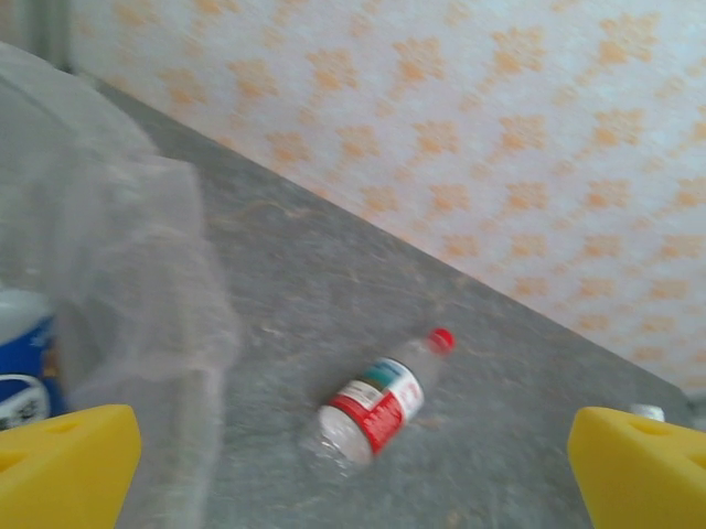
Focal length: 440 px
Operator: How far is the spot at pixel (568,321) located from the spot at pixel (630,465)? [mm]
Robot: 734 mm
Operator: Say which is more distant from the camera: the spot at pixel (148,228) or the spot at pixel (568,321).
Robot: the spot at pixel (568,321)
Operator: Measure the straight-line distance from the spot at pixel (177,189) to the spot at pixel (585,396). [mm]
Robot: 716 mm
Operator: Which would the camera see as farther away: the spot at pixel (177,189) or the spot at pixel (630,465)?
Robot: the spot at pixel (177,189)
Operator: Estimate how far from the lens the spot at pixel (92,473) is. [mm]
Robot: 78 mm
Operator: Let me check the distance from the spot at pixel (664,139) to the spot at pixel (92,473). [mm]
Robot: 571 mm
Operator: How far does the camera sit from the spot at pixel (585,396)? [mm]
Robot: 676 mm
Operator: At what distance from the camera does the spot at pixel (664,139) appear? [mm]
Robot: 461 mm
